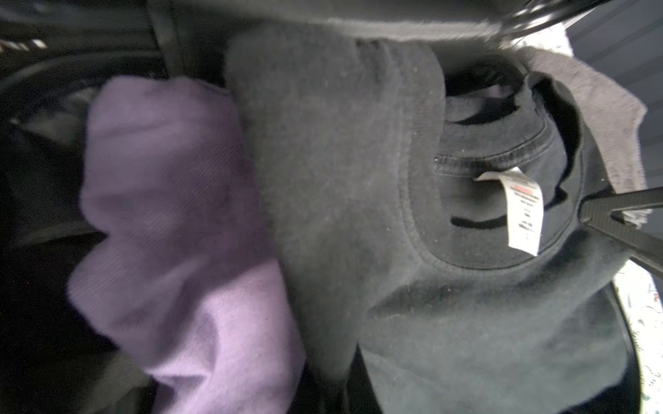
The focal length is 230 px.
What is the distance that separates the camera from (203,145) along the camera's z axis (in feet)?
0.326

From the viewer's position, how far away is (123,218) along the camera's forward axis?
8.7cm

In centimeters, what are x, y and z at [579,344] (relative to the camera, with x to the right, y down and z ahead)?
(16.6, 8.6, 15.5)

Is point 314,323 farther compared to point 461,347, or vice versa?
point 461,347

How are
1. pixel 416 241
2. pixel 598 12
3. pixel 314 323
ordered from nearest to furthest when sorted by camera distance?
pixel 314 323
pixel 416 241
pixel 598 12

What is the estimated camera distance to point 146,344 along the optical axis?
0.098 metres

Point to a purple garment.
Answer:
(171, 214)

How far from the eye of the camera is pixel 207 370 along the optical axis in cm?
11.7

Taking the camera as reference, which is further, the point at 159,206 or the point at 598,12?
the point at 598,12

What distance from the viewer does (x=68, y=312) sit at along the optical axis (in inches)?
3.23

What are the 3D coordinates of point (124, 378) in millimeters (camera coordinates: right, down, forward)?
(-89, 69, 100)

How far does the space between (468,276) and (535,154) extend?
8.6cm

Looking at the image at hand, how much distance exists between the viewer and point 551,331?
0.473 feet

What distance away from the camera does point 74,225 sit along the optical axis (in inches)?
3.25

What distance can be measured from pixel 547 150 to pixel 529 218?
49mm

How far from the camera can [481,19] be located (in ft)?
0.536

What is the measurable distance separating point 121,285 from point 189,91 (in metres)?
0.077

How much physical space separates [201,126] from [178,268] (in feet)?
0.190
